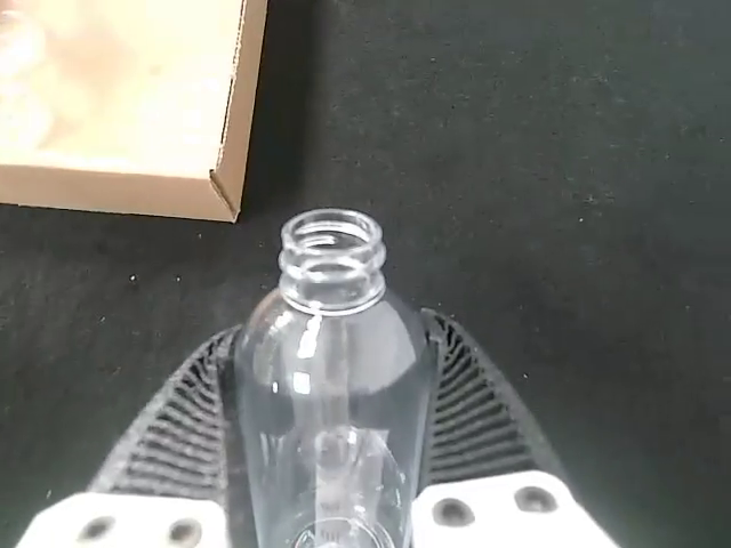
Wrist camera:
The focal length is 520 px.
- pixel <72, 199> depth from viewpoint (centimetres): 23
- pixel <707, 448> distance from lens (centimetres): 21
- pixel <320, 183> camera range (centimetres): 24
